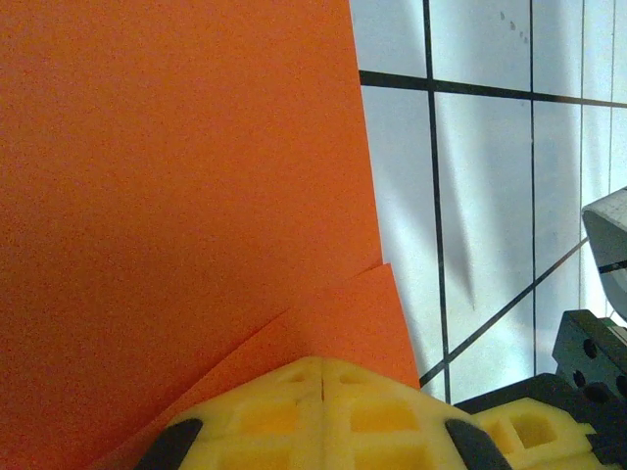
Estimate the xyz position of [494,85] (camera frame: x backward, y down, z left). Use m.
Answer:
(-0.162, -0.064, -0.077)

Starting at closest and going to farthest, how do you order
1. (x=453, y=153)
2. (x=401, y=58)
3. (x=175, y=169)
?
(x=175, y=169), (x=401, y=58), (x=453, y=153)

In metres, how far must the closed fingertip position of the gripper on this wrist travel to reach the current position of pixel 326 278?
0.024

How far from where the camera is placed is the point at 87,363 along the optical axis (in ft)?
0.204

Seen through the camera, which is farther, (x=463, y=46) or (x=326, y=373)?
(x=463, y=46)

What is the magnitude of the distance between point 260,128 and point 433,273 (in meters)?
0.085

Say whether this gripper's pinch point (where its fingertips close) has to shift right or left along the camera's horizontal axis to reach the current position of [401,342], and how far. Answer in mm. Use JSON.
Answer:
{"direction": "right", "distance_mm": 26}

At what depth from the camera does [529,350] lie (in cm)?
21.5

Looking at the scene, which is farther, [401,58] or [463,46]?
[463,46]

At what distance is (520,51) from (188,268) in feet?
0.615

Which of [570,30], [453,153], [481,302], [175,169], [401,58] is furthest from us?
[570,30]

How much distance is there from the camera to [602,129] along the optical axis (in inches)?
12.13

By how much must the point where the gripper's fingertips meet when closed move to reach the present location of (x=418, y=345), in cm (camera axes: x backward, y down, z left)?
(-3.9, 0.3, -3.5)

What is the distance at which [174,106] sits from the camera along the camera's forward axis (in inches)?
2.71

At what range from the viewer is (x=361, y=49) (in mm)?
104

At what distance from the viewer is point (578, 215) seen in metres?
0.273

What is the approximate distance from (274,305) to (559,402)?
0.097m

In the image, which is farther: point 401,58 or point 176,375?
point 401,58

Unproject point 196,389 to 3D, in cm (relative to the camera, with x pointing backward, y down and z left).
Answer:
(-7.5, 2.9, 2.2)

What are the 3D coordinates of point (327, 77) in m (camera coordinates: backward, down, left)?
(-0.094, -0.039, -0.004)

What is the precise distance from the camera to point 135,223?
0.216ft

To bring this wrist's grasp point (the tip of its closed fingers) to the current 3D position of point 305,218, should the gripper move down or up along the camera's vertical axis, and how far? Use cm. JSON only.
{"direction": "up", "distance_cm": 3.9}

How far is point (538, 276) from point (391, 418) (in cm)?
18.3

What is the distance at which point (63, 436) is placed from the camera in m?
0.060

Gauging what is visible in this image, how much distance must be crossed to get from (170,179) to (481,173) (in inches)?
5.19

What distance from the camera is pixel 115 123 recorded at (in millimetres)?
62

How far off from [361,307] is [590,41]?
28.6 cm
